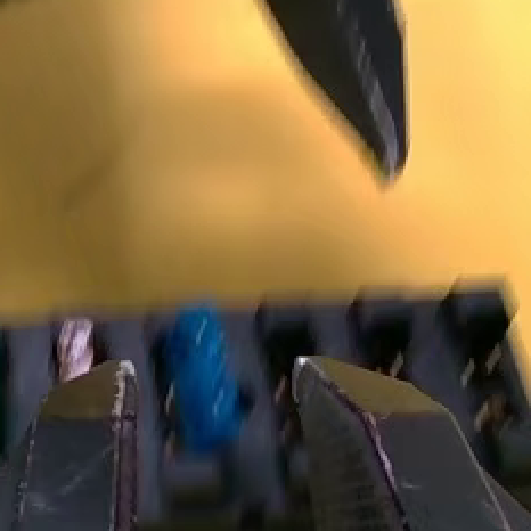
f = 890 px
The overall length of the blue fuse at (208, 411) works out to 2.2 cm.
